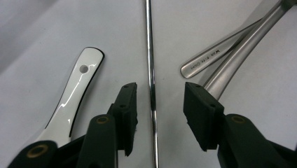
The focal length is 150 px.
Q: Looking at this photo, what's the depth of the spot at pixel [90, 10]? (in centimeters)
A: 12.6
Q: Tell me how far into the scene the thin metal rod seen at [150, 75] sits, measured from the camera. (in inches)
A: 5.1
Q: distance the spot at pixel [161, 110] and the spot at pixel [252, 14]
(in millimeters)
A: 122
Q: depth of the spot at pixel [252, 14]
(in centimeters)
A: 14.0
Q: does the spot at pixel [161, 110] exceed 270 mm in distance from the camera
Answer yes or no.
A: no
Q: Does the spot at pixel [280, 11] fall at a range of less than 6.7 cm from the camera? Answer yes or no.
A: no
